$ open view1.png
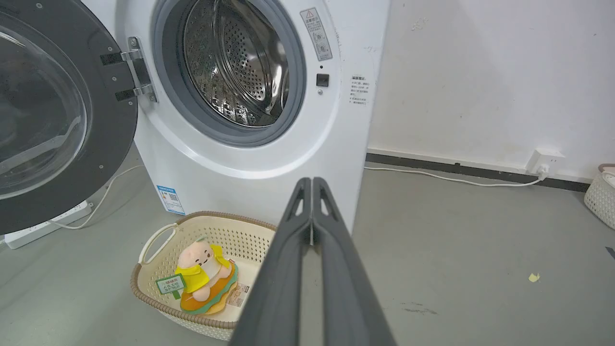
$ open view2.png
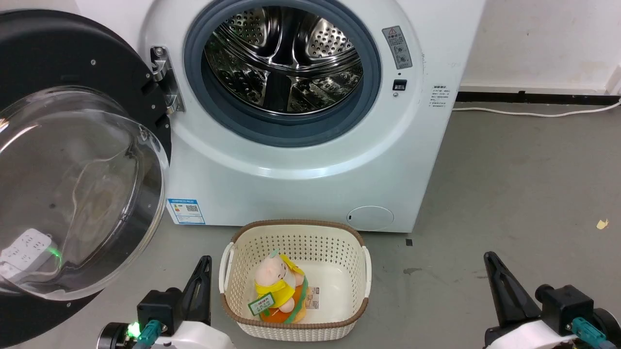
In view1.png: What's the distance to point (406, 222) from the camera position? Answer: ~0.780 metres
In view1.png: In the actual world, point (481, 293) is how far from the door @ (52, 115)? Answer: ~0.999 metres
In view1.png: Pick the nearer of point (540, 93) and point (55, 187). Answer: point (55, 187)
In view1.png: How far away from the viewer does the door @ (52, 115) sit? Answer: ~0.399 metres
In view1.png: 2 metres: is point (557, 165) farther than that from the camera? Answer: no
